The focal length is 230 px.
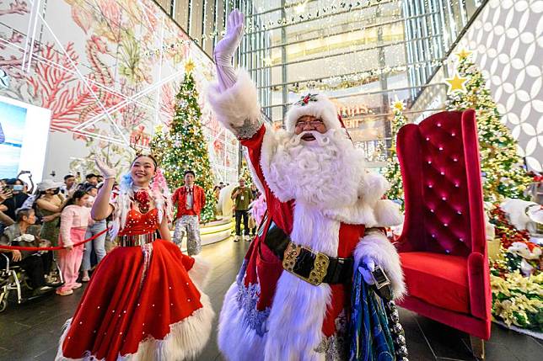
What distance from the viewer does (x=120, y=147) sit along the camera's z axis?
20.8ft

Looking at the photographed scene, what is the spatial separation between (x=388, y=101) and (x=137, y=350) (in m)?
14.2

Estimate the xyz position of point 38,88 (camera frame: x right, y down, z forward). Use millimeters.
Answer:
(-4687, -1848, 4641)

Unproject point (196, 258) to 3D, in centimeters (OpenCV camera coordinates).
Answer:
(-67, 70, 206)

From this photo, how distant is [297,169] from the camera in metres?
1.15

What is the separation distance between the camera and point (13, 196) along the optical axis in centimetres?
309

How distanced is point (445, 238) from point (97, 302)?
285 cm

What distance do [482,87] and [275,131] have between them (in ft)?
13.8

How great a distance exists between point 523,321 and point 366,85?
1300 cm

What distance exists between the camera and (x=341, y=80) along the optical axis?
469 inches

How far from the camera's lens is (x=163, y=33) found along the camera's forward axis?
8109mm

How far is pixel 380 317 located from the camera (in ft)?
3.33

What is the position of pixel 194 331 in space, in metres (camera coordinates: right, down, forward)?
(-0.53, 1.03, 1.58)

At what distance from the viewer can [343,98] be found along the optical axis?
1327 centimetres

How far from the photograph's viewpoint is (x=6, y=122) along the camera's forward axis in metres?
4.15

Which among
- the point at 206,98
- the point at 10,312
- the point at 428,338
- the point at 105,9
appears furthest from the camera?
the point at 105,9

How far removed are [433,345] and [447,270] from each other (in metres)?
0.64

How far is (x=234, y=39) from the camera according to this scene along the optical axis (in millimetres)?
1127

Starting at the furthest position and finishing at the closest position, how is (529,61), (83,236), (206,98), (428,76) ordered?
(428,76)
(529,61)
(83,236)
(206,98)

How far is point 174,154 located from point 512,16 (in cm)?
896

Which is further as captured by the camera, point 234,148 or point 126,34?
point 234,148

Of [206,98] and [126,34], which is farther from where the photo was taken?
[126,34]

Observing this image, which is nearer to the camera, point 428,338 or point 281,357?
point 281,357
